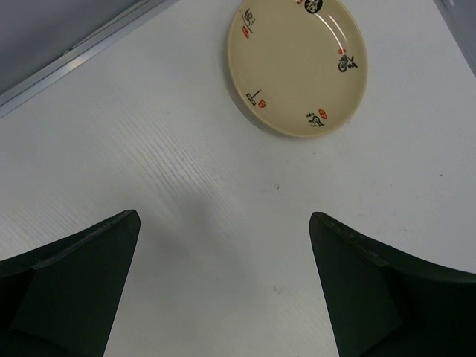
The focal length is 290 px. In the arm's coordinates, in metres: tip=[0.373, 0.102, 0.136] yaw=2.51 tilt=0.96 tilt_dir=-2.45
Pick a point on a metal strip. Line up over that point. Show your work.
Metal strip: at (82, 44)
Going straight down, the gripper lands at: (185, 206)
Offset right in the picture ≈ -0.089 m
Offset up in the picture ≈ 0.139 m
Picture right, in the arm's axes = (cos(yaw), sin(yaw)) = (cos(2.51), sin(2.51)) = (-0.807, 0.590)
Picture up, in the arm's axes = (-sin(yaw), cos(yaw)) = (-0.590, -0.807)
Move = offset right · picture right + offset up · picture up = -0.089 · (-0.807, 0.590) + 0.139 · (-0.590, -0.807) = (-0.010, -0.165) m
Target = tip + move = (0.373, 0.102) + (-0.010, -0.165) = (0.363, -0.063) m
Distance to move = √((-0.010)² + (-0.165)²) = 0.165 m
Lined up before moving (within 0.02 m)? 0.165 ≥ 0.02, so no
